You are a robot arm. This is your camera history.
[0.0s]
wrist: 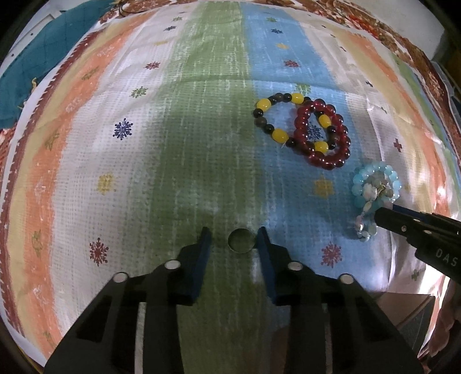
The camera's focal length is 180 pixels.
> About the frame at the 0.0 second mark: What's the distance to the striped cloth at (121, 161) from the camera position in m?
0.134
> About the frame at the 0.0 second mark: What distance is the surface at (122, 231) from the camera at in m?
0.116
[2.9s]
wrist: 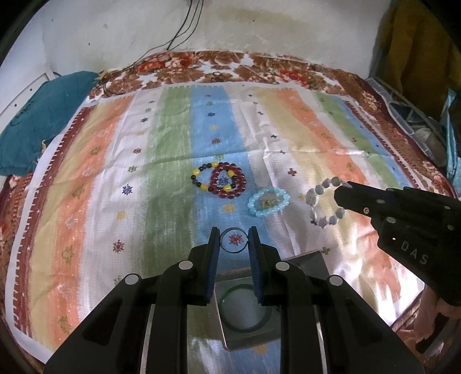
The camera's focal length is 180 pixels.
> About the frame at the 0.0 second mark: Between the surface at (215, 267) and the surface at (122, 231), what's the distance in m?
0.077
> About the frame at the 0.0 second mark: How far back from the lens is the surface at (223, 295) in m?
0.109
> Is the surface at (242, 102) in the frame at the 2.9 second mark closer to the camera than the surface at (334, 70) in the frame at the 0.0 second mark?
no
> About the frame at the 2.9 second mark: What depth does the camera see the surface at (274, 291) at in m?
0.066
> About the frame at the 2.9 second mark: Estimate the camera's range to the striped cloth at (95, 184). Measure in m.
0.292
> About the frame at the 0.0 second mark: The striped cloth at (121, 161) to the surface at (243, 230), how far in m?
0.121
